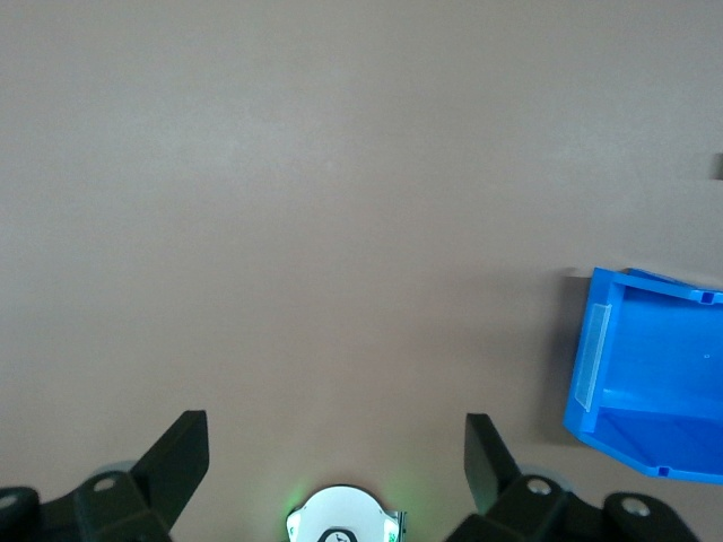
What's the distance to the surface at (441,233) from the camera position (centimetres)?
Approximately 64.2 cm.
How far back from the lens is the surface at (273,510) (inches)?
The depth is 28.9 in.
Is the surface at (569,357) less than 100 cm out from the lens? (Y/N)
Y
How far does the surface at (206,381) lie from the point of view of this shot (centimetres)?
Looks like 70.0 cm.
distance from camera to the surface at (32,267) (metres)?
Maybe 0.681 m.
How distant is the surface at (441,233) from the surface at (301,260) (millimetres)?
Estimated: 212 mm.
